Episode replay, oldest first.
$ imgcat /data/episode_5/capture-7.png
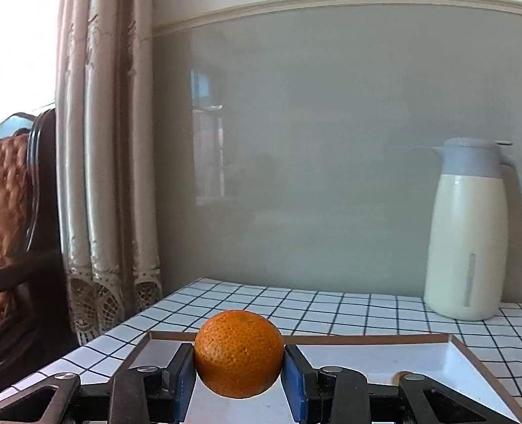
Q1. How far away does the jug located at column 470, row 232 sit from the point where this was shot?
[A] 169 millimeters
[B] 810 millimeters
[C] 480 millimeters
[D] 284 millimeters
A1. C

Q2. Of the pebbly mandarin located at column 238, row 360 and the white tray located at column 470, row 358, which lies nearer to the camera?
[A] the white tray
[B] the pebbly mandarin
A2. B

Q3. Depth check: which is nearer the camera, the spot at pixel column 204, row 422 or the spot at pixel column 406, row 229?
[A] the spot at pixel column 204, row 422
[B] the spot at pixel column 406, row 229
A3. A

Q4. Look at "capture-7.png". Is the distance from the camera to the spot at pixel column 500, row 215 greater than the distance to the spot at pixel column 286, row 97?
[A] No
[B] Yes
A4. A

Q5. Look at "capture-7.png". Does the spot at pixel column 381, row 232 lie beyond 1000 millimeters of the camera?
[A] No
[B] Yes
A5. A

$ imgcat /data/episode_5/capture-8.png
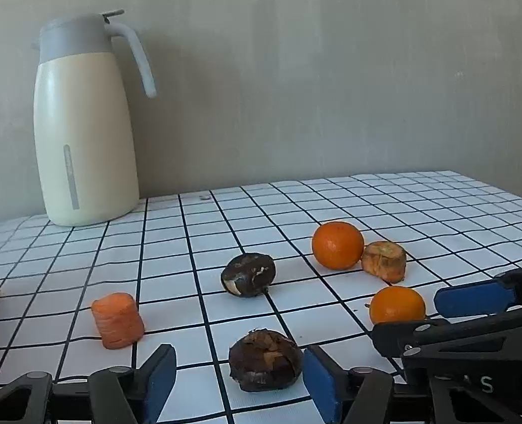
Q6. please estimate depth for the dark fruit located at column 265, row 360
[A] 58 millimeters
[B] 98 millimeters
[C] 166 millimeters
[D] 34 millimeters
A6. C

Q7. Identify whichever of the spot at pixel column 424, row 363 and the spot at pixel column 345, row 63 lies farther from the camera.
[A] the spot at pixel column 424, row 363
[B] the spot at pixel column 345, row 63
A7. B

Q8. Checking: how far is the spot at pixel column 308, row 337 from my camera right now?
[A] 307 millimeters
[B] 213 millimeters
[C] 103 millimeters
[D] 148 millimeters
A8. B

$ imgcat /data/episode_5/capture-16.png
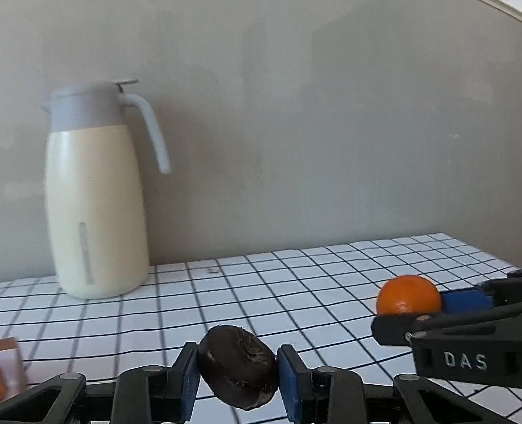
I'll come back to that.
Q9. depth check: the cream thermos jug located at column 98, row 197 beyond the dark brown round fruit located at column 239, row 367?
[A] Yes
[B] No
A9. A

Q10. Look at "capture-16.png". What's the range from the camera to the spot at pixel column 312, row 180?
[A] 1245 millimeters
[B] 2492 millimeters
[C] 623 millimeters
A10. C

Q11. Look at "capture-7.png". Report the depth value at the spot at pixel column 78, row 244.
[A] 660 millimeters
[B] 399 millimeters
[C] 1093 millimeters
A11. A

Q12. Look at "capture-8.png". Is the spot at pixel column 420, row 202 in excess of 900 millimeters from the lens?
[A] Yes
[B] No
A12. B

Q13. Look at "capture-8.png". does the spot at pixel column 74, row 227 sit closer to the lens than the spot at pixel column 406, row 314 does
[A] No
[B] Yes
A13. A

